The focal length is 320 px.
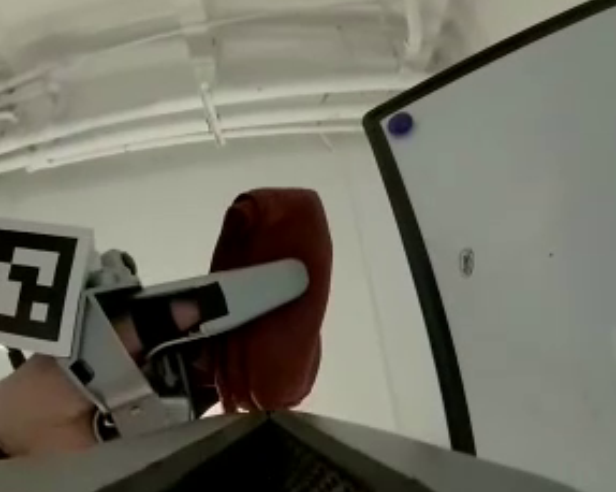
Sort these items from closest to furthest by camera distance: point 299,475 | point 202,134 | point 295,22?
1. point 299,475
2. point 202,134
3. point 295,22

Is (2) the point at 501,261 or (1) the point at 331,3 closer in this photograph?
(2) the point at 501,261

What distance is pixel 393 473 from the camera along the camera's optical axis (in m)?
0.070

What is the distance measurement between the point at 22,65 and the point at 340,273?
2.641 meters

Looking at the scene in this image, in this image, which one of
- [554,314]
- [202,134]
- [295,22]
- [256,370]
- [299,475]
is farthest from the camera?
[295,22]

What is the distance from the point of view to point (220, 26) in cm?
184.5

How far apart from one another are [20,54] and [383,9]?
2.537 m

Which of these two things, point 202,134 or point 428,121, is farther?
point 202,134

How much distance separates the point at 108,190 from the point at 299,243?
196.7 cm

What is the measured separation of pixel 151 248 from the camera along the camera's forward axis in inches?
63.27

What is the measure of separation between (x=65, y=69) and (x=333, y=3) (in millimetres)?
1874

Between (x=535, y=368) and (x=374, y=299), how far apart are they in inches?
53.90

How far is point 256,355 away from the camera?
17.5 centimetres

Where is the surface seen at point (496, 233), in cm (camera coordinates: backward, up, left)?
(-27.0, 1.2, -16.7)

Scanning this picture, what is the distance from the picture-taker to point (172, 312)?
158 millimetres

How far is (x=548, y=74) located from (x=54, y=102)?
2.305 metres

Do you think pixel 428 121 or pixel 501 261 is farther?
pixel 428 121

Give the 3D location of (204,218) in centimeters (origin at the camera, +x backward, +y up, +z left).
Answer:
(-168.4, 15.3, 55.3)

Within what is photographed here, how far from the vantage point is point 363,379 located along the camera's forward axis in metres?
1.427

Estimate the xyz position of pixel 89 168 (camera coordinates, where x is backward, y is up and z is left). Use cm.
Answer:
(-178.2, 50.9, 139.8)

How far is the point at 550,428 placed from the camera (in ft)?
0.661

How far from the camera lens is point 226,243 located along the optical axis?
19.9 centimetres

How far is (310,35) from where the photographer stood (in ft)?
6.576
